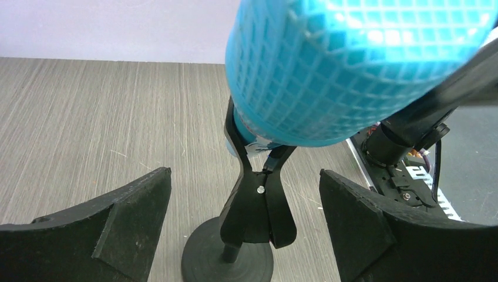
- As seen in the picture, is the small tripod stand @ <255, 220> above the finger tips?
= nope
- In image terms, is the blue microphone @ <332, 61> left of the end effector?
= nope
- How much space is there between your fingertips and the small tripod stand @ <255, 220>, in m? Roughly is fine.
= 0.03
